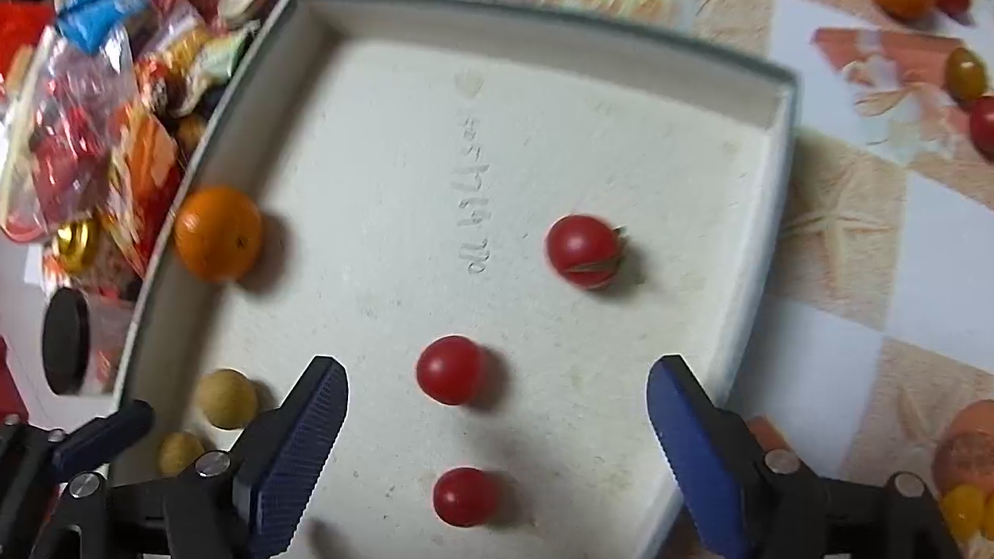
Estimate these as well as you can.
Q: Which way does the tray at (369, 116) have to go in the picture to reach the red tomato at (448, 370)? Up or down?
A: down
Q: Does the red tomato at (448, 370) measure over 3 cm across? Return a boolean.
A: false
